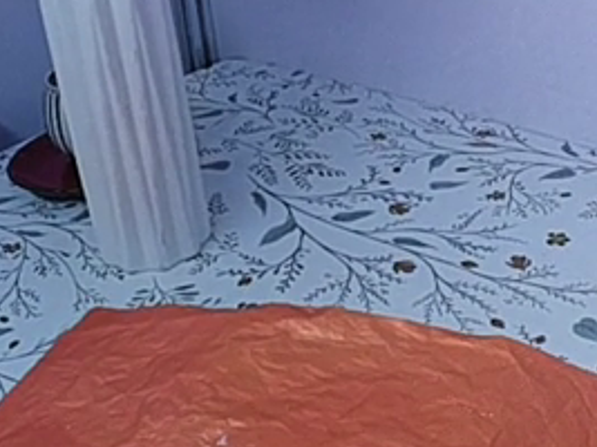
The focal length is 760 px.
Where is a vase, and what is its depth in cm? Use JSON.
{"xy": [106, 10], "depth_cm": 43.2}
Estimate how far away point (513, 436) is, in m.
0.314
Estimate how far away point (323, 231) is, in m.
0.527
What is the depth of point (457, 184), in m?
0.559
